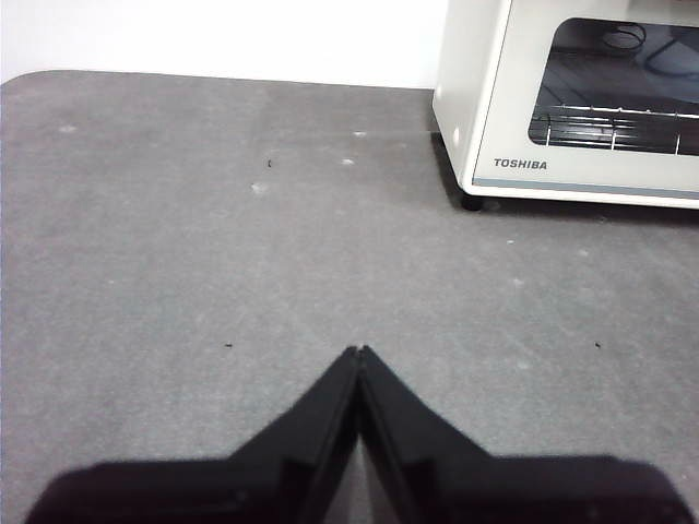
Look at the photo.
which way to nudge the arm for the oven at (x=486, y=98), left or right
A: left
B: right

B

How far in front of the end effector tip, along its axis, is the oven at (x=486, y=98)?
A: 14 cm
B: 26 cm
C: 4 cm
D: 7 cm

B

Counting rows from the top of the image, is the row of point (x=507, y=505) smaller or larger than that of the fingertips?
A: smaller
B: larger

B

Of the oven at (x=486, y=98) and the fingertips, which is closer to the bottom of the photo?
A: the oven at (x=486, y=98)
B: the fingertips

B

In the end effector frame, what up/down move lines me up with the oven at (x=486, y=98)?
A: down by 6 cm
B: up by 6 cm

B

